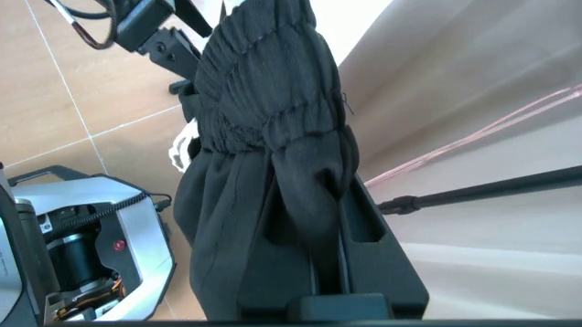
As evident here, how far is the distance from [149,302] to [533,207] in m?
0.975

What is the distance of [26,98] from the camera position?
1040 millimetres

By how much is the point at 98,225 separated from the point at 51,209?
0.122 metres

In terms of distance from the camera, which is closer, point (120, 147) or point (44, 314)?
point (44, 314)

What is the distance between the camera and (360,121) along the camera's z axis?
0.947m

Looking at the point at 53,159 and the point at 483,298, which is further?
the point at 53,159

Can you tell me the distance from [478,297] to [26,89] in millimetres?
1621

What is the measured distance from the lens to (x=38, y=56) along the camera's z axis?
1078 millimetres

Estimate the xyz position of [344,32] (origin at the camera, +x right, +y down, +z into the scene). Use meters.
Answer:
(0.145, -0.357, 0.797)

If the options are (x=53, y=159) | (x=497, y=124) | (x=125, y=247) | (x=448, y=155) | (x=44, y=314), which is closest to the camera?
(x=44, y=314)

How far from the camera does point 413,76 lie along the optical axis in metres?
0.679

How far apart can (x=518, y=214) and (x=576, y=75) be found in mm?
304

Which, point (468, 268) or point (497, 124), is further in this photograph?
point (468, 268)

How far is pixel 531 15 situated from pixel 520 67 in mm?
78

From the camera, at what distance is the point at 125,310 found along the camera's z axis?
0.806 m

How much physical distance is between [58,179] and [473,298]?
4.052 feet

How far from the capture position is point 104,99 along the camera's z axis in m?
1.122

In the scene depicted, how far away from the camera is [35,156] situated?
1.012m

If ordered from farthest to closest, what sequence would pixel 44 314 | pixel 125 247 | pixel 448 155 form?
pixel 125 247, pixel 448 155, pixel 44 314

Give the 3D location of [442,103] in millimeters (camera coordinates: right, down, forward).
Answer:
(330, -131, 641)

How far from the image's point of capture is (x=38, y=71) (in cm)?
106.8

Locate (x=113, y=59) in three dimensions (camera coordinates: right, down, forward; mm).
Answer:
(-708, -416, 1161)

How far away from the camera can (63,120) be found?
1063 mm
